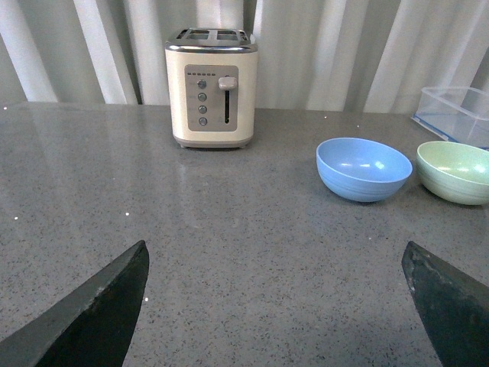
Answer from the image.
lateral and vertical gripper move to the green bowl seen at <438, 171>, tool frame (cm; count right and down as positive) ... (26.1, 12.0)
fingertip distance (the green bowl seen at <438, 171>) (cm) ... 41.2
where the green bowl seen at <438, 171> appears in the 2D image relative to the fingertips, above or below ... above
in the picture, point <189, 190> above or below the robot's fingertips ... above
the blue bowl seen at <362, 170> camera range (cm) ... 48.7
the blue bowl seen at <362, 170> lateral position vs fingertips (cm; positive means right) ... 18.1
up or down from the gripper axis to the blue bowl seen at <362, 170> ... down
